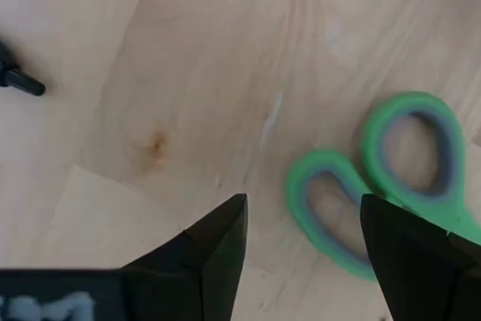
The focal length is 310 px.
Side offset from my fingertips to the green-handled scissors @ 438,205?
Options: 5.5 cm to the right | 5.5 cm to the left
5.5 cm to the right
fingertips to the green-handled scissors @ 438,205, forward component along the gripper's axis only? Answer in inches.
0.4 in.
